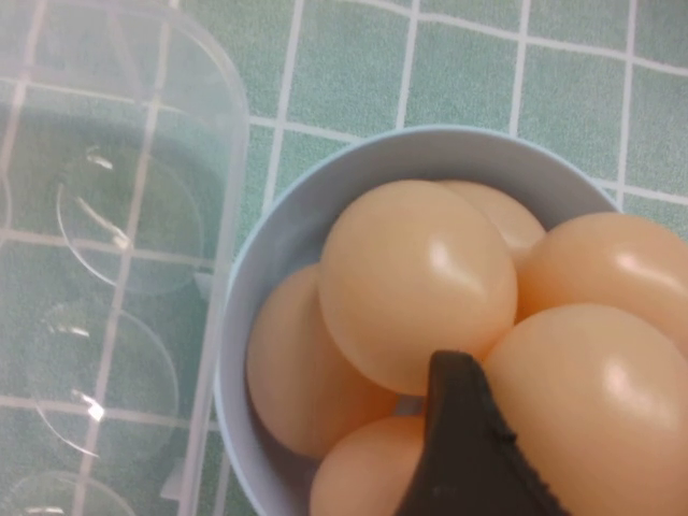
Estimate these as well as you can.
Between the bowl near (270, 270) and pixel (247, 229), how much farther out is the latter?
0.027m

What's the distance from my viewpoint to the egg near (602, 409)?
0.102m

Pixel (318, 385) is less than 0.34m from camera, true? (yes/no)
yes

